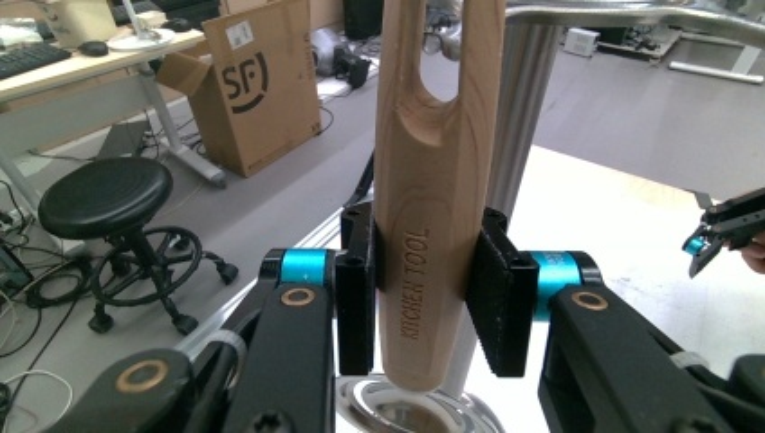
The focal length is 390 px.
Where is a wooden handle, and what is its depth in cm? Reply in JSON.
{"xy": [433, 143], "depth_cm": 7.7}
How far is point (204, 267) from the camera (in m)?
1.387
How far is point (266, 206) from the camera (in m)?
1.638
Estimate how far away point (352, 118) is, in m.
2.200
